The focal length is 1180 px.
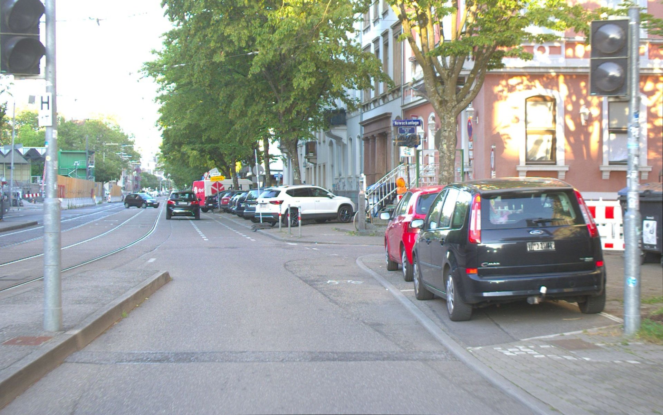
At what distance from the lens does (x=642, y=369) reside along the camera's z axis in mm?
9902

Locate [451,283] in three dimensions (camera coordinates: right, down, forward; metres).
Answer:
(1.43, 0.93, 13.87)

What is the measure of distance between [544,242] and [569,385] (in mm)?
3695

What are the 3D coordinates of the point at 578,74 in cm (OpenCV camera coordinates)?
(735, -376, 3492)

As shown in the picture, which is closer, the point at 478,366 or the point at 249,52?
the point at 478,366

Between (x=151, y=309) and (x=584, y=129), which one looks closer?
(x=151, y=309)

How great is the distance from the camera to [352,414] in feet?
26.3

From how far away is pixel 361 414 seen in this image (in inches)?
316

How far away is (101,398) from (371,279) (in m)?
11.8

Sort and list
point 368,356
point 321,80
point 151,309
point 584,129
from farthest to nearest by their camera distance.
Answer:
point 321,80
point 584,129
point 151,309
point 368,356

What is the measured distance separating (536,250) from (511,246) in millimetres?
270

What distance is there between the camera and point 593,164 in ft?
115

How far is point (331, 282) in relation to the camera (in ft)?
64.1

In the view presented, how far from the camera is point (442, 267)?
47.3 feet

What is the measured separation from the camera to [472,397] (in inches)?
349

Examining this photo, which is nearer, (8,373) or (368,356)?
(8,373)

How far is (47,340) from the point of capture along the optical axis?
10.6 meters

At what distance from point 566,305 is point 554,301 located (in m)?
0.36

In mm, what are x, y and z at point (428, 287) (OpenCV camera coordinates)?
(1326, 1117, 15843)

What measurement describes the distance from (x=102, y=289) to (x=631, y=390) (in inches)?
338

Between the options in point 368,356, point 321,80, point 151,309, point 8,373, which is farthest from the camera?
point 321,80

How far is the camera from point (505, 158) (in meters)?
29.5

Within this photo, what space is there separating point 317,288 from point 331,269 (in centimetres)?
397
